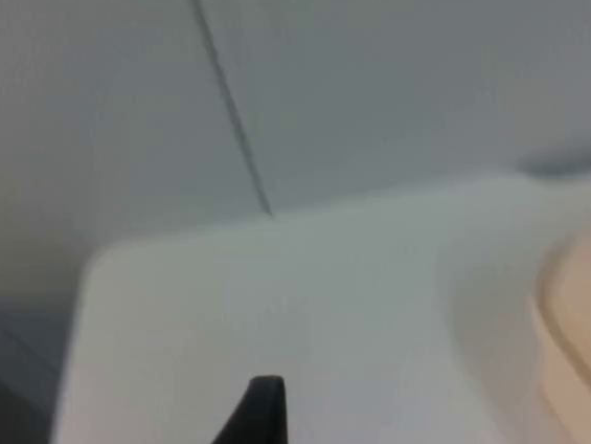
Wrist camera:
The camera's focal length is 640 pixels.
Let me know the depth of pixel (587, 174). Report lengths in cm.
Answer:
69 cm
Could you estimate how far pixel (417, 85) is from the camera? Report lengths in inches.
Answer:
24 in
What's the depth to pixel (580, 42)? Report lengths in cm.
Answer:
60 cm
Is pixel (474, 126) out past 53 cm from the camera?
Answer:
yep
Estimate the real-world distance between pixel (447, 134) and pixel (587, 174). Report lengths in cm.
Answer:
16 cm
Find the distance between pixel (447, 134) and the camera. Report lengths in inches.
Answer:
26 in
